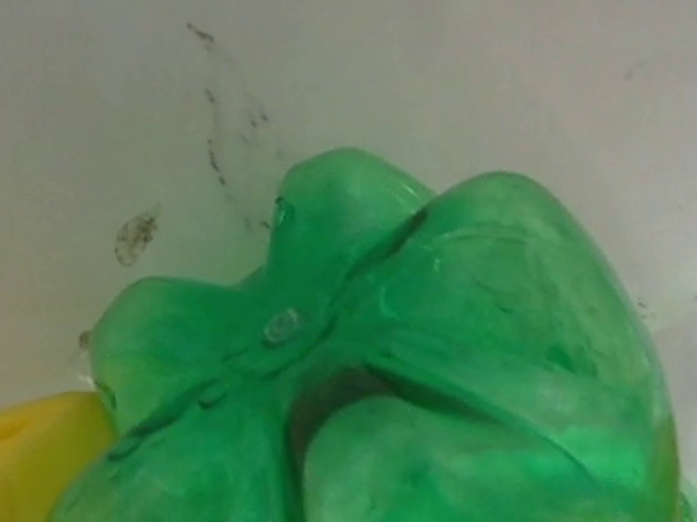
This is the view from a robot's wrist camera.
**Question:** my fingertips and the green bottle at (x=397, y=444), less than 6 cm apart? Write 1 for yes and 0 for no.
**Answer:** 1

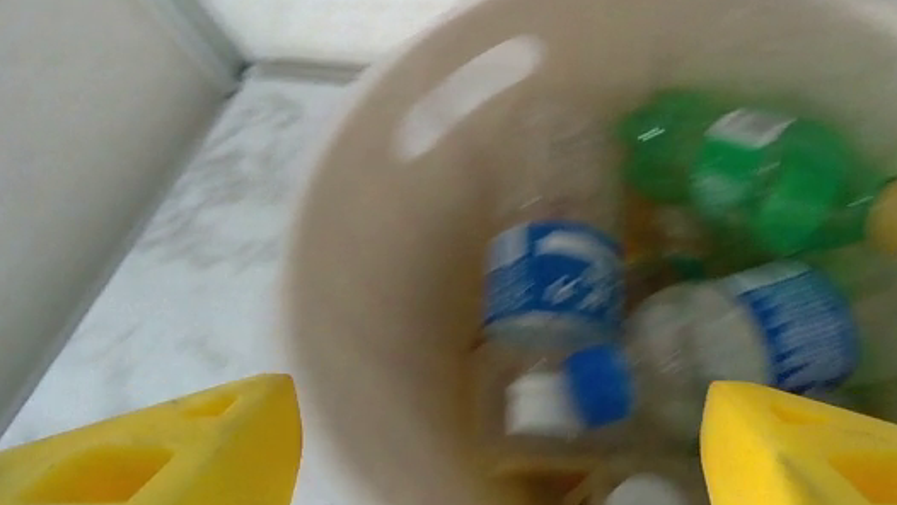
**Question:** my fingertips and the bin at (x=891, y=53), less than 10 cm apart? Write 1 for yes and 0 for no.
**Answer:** 0

